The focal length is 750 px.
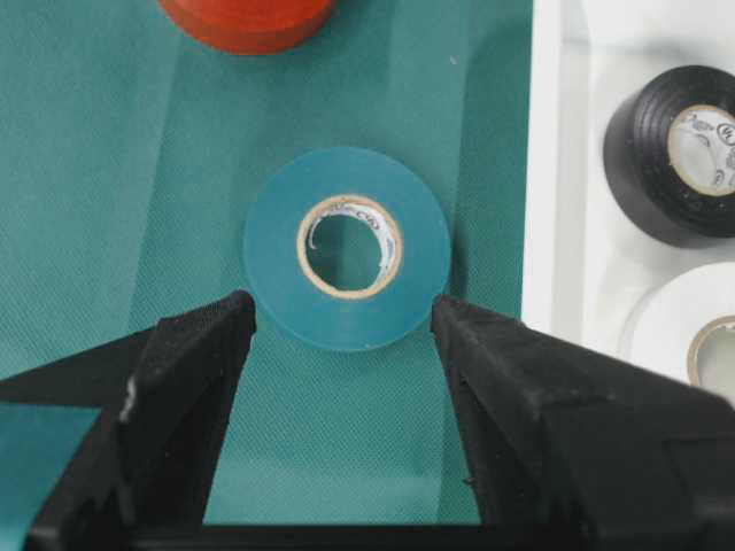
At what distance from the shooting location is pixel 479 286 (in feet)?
0.923

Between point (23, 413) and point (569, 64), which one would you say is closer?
point (23, 413)

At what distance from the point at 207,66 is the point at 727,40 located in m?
0.218

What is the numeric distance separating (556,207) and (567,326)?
0.047m

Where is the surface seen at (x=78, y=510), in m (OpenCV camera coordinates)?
(-0.029, 0.023, 0.077)

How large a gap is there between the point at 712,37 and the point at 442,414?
7.81 inches

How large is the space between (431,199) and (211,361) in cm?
15.8

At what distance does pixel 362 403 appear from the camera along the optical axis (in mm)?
266

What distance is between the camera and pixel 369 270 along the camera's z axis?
0.898 ft

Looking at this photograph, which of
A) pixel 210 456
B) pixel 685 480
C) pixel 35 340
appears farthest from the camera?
pixel 35 340

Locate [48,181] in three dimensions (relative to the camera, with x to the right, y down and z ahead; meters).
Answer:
(-0.107, -0.036, 0.255)

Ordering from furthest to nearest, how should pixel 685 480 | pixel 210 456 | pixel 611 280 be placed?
pixel 611 280, pixel 210 456, pixel 685 480

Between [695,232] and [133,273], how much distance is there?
20.5cm

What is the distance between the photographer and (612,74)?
1.002 ft

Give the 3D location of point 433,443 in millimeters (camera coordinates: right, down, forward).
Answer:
(26, 57, 270)

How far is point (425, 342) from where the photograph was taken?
274mm

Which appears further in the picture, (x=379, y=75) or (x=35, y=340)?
(x=379, y=75)

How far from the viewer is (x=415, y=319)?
257 mm

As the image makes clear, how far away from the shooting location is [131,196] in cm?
26.0

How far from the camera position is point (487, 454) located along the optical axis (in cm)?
12.4

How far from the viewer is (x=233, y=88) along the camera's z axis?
273 mm

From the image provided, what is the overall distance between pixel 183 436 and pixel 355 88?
0.190 metres
